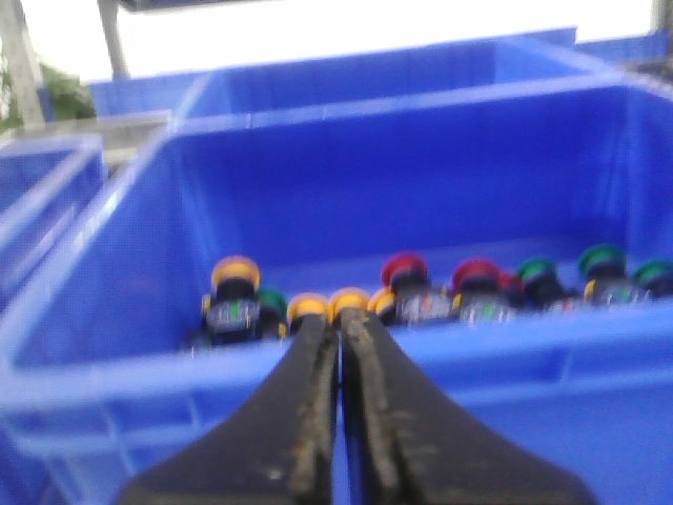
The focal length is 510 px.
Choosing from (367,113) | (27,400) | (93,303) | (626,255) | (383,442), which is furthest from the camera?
(626,255)

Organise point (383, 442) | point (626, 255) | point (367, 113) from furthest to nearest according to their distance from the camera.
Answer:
point (626, 255), point (367, 113), point (383, 442)

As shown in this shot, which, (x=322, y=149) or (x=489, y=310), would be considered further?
(x=322, y=149)

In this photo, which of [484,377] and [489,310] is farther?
[489,310]

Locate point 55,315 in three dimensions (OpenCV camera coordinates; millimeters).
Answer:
(-125, 38, 230)

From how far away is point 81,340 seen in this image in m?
0.249

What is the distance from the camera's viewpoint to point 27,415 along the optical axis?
179 millimetres

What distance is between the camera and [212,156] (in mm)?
458

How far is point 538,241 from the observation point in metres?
0.524

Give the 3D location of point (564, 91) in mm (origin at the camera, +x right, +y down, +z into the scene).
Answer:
(199, -121, 456)

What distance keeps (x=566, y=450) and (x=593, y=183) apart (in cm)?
34.9

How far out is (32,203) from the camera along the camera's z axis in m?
0.331

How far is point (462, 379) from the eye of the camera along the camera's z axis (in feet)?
0.623

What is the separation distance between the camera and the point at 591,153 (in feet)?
1.594

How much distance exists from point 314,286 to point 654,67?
1.034 m

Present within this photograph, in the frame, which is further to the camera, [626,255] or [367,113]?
[626,255]

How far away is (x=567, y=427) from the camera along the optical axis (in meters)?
0.210

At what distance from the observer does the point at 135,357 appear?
1.008 ft

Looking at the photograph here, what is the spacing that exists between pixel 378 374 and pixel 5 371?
0.165 metres

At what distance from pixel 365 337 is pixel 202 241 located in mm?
406

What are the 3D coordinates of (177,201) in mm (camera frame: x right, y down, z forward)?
(-135, -23, 437)

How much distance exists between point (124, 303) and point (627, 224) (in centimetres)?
43.7

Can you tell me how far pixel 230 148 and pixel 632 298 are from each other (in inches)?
13.60
